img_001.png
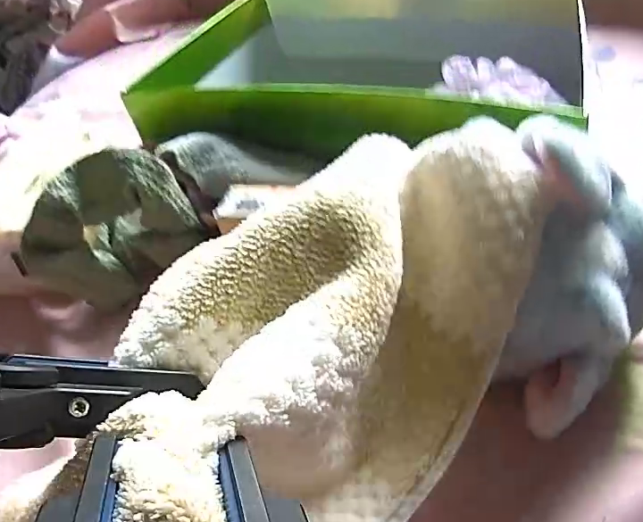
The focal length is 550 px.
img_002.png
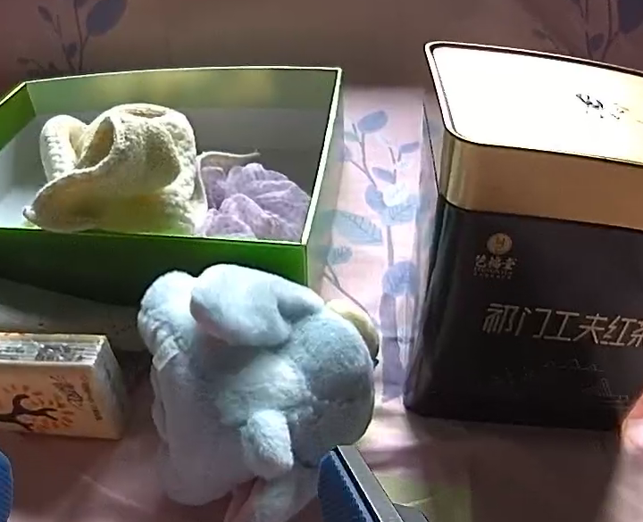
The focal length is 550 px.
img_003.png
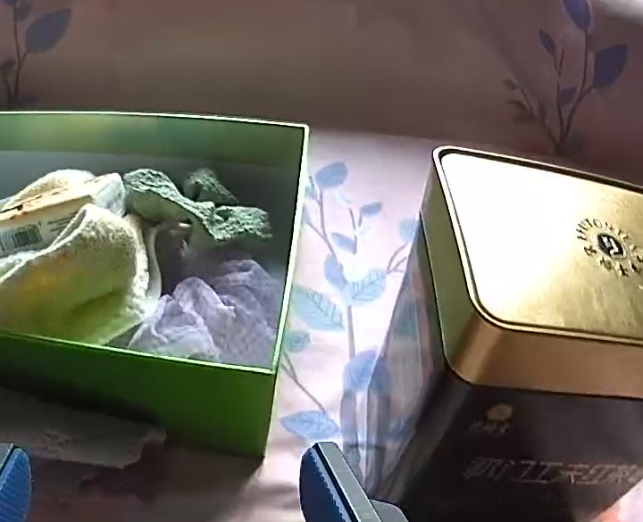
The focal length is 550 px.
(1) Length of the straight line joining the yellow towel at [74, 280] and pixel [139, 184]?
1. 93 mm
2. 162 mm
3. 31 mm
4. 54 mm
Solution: 1
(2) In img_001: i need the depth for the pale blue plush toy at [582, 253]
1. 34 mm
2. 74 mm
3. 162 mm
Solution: 3
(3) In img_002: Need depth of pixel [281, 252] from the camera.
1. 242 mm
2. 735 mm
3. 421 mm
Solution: 1
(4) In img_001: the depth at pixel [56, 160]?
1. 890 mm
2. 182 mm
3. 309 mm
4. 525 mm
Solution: 3
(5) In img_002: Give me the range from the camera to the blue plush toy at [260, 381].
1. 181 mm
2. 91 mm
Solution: 1
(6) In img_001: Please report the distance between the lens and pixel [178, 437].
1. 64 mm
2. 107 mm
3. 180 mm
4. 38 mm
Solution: 2
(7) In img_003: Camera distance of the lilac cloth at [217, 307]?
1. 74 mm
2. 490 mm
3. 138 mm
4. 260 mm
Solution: 4
